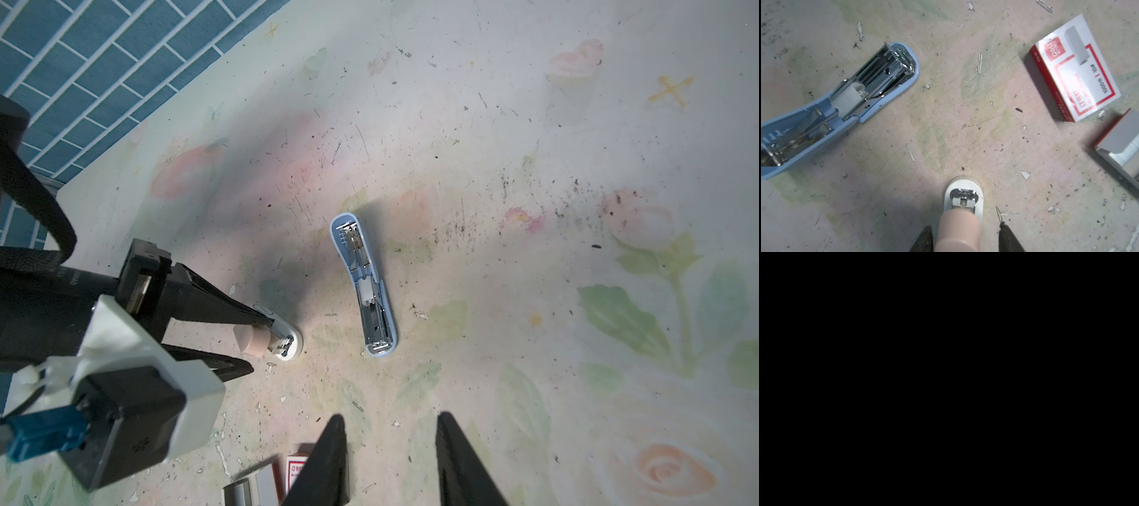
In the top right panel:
From the fingertips, the distance to the open tray at (1126, 128) comes to 11cm.
